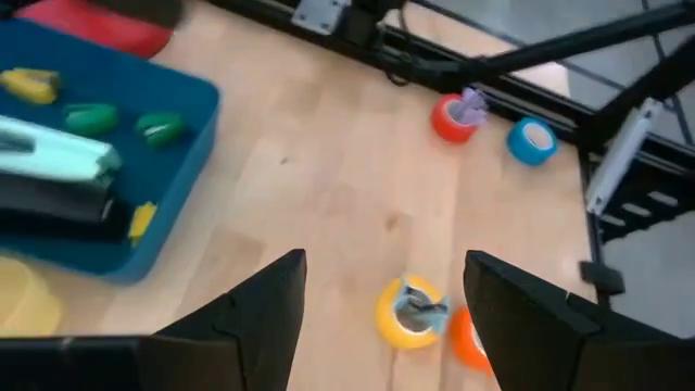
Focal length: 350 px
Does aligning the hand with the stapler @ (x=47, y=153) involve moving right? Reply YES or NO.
NO
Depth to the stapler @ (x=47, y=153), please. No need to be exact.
28 cm from the camera.
